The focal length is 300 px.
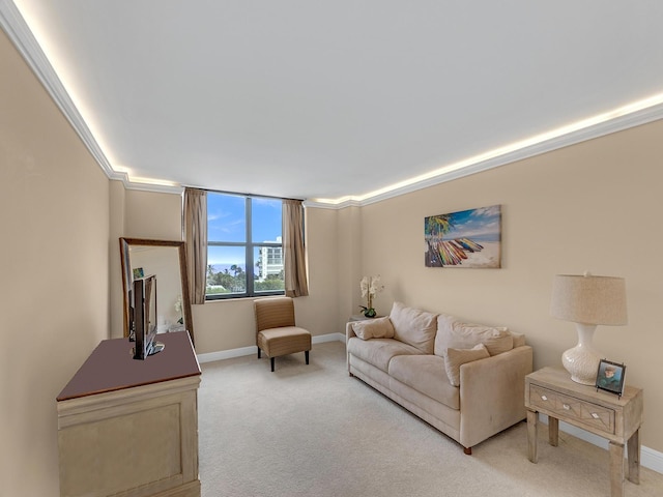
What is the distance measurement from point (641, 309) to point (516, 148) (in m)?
1.69

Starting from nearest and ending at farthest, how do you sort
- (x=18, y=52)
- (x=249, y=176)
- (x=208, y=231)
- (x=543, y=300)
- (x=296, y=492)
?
(x=18, y=52), (x=296, y=492), (x=543, y=300), (x=249, y=176), (x=208, y=231)

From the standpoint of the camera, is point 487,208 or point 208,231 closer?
point 487,208

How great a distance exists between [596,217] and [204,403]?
13.3 ft

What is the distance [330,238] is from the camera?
5.63m

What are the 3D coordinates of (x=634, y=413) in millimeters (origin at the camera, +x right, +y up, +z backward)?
(1976, -1077, -1987)

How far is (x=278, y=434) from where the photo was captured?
268cm

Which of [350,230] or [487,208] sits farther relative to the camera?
[350,230]

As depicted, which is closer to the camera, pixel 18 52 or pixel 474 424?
pixel 18 52

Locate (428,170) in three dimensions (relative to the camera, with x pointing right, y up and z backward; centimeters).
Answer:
(122, 98, -383)

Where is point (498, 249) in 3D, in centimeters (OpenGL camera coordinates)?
(173, -1, -315)

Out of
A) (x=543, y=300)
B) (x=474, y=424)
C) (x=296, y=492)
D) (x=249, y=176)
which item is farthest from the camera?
(x=249, y=176)

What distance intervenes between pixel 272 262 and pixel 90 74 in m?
3.68

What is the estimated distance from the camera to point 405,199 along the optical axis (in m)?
4.43

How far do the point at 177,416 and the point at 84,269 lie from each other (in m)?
1.75

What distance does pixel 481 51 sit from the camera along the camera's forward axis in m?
1.62

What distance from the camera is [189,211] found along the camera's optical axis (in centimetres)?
439

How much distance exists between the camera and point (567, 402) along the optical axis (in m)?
2.10

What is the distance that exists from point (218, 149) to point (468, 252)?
2896mm

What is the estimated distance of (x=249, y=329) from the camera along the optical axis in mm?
4863

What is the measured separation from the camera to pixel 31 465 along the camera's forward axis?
144 cm

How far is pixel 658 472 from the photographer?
215 cm

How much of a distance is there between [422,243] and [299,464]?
2.90 meters
